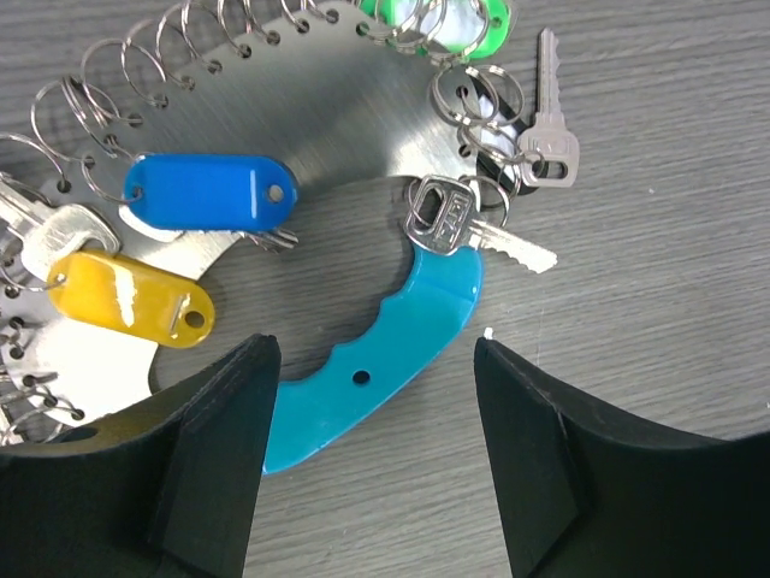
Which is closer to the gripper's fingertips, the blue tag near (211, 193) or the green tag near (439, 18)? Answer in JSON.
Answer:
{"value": "blue tag"}
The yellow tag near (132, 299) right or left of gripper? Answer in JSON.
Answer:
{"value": "left"}
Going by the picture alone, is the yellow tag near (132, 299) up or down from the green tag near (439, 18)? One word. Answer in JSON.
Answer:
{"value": "down"}
